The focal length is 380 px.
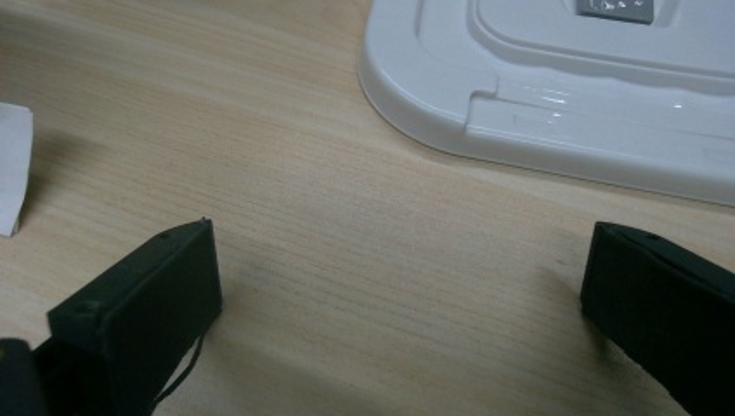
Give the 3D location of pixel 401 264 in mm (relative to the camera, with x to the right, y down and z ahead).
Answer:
(9, 15, 103)

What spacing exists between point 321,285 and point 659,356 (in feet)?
0.24

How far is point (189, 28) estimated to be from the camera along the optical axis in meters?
0.14

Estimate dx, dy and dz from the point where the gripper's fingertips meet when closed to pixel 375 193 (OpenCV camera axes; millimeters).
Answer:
(-6, -11, 0)

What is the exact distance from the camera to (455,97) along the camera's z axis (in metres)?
0.11

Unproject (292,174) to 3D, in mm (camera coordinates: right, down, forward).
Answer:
(-23, -10, 116)

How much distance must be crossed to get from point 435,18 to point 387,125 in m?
0.04

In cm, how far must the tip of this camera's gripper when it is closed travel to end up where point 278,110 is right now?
5.7

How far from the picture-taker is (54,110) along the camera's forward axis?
0.13 m

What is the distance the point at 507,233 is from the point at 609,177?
0.123 ft

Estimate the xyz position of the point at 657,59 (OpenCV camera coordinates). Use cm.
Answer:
(9.4, -4.8, 12.1)

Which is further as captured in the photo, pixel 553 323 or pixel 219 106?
pixel 219 106

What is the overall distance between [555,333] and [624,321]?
0.077 feet

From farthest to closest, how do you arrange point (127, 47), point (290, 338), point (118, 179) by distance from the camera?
point (127, 47) → point (118, 179) → point (290, 338)

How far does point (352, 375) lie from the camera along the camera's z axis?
0.09m

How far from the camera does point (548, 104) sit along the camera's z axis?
11.5 centimetres

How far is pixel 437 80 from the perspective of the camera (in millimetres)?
115

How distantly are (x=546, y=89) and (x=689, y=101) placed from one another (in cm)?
4.7

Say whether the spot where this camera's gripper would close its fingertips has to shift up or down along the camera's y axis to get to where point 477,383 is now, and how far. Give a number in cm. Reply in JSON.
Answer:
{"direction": "down", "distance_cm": 3.6}

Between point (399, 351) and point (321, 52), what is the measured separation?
0.349 feet

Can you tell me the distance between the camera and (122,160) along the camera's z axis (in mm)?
118

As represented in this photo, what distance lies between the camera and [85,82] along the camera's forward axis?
13.3cm

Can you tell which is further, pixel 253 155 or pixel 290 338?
pixel 253 155

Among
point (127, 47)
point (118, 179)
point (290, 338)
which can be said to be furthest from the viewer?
point (127, 47)

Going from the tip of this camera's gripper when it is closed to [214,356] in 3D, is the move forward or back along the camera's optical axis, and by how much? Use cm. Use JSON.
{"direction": "back", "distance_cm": 2.0}

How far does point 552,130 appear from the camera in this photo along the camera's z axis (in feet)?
0.36
